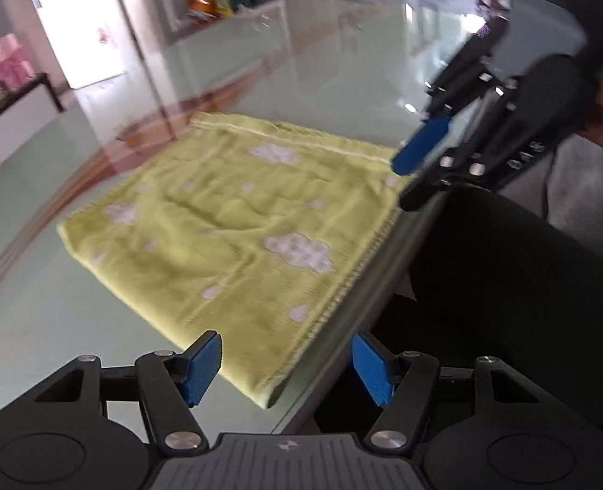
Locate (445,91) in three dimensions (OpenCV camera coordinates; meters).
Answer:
(0.094, -0.100, 0.199)

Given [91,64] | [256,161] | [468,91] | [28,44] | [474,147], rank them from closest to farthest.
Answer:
[474,147] < [468,91] < [256,161] < [28,44] < [91,64]

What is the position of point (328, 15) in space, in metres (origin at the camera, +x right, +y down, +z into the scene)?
(0.063, -0.500, 0.649)

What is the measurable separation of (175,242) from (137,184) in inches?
3.77

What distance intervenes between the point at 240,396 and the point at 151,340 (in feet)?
0.236

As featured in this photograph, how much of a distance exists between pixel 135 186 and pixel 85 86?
2901mm

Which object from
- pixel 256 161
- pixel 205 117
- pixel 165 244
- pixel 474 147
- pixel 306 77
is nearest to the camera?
pixel 474 147

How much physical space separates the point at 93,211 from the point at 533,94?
0.328 meters

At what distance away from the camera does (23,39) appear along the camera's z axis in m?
1.146

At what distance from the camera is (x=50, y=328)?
0.217 meters

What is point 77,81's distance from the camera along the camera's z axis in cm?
227.0

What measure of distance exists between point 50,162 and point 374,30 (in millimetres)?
580

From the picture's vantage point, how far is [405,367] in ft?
0.321

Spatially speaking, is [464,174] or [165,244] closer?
[464,174]

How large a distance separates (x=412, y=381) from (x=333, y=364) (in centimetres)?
10.5

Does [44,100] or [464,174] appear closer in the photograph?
[464,174]

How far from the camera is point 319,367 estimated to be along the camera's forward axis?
0.182 meters

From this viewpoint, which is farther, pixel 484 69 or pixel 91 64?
pixel 91 64

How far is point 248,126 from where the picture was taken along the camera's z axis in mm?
323

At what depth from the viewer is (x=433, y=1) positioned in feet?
8.791

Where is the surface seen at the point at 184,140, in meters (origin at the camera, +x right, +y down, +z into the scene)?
(-0.116, -0.105, 0.329)

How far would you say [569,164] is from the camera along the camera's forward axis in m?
0.417

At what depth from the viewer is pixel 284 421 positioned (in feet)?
0.541
